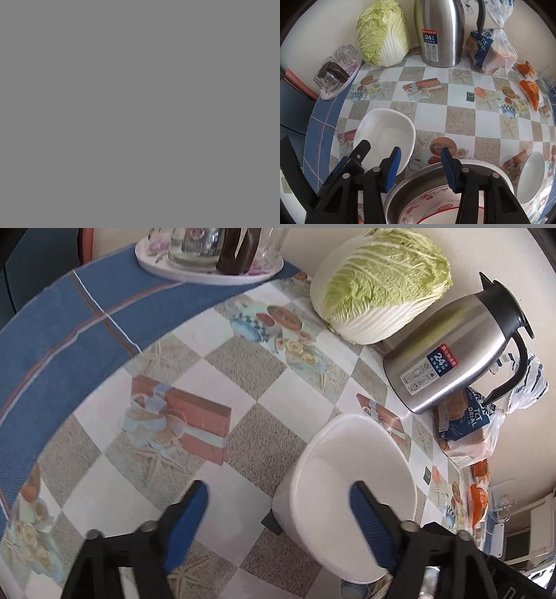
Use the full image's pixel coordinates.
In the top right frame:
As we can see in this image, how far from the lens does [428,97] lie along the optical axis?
0.241 m

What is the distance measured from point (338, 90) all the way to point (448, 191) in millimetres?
443

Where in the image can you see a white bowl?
(529,179)

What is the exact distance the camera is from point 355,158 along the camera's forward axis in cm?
11.4

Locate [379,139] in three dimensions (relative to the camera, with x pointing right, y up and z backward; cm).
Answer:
(-9.2, -4.1, -22.6)

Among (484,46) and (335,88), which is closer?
(484,46)

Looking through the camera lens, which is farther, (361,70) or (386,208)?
(361,70)

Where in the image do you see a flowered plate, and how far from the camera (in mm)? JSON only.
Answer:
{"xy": [426, 204], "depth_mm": 141}

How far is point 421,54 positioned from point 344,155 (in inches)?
15.25

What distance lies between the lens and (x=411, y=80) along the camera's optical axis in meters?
0.266

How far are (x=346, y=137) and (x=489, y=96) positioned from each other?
0.393 metres

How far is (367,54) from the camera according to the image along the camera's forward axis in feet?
0.692

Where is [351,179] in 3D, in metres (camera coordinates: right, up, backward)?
(-0.055, -0.046, -0.062)

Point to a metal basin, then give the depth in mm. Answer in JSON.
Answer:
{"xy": [428, 175], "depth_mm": 140}

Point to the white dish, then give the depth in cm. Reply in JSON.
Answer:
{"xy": [385, 133], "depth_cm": 22.8}

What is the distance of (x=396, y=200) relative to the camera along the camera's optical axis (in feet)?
0.425

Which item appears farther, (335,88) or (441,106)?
(335,88)

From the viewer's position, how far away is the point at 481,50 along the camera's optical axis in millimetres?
183

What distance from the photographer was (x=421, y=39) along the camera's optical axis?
0.682 feet

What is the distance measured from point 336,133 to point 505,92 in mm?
510

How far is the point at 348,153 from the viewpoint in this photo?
0.744 feet
